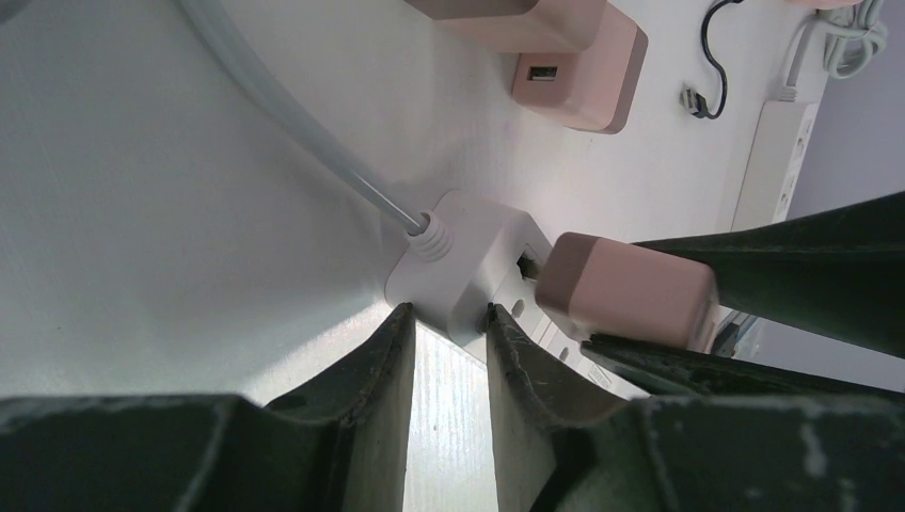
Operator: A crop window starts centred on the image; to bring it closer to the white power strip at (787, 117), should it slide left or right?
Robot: Right.
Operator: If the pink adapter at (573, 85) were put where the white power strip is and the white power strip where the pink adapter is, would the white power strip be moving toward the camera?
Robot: Yes.
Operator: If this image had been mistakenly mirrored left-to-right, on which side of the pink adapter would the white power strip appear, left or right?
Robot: Left.
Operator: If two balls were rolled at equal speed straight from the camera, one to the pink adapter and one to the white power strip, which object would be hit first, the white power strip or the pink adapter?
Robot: The pink adapter.
